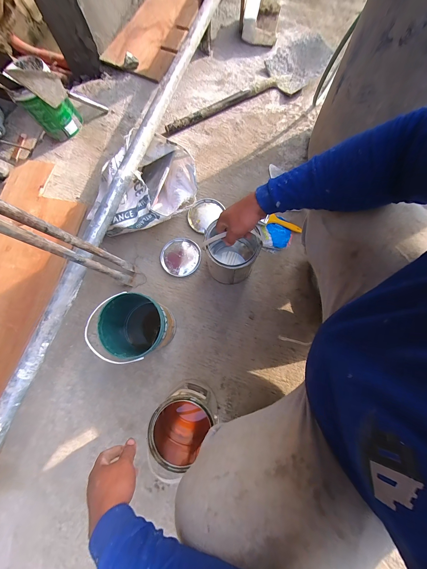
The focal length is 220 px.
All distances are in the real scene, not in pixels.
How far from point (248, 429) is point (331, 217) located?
1.322ft

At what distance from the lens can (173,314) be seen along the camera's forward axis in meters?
0.786

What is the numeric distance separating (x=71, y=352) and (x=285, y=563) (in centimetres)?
77.8

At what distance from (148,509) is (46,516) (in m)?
0.319

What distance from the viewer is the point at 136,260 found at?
827 mm

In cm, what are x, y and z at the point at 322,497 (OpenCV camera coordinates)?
(14.2, 27.9, 29.1)

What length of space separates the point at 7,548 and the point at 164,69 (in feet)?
5.912

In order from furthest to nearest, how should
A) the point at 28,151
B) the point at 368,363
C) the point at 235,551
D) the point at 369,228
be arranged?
the point at 28,151, the point at 369,228, the point at 235,551, the point at 368,363

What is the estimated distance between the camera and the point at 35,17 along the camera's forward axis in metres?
1.372

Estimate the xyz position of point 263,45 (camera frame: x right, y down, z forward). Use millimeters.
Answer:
(218, -1038, 962)

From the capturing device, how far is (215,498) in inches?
11.22

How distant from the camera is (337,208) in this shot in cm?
38.9

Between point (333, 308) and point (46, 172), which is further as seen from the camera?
point (46, 172)

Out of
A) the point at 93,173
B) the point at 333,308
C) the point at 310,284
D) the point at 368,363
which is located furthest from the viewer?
the point at 93,173

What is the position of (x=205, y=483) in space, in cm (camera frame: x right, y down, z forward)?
(-1.0, 26.8, 29.9)

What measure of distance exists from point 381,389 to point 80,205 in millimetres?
1012

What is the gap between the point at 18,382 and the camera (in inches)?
21.52

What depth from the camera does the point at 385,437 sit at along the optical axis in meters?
0.176

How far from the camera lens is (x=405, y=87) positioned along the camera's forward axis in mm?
471

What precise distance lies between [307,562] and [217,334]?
0.538 m

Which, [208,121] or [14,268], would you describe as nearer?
[14,268]

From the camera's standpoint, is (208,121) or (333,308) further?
(208,121)

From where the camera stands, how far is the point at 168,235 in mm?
849
